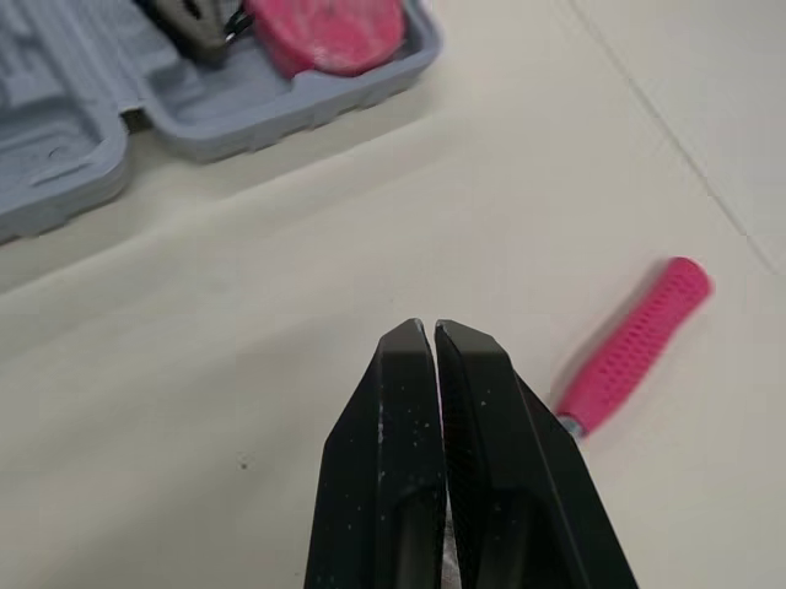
If someone looks at this photo as it is, which side, left or right, should they search for the tool case at (86, 64)?
1. left
2. right
1.
If you were aiming the camera, would you swing it left or right to put the pink handle dead centre?
1. right
2. left
1.
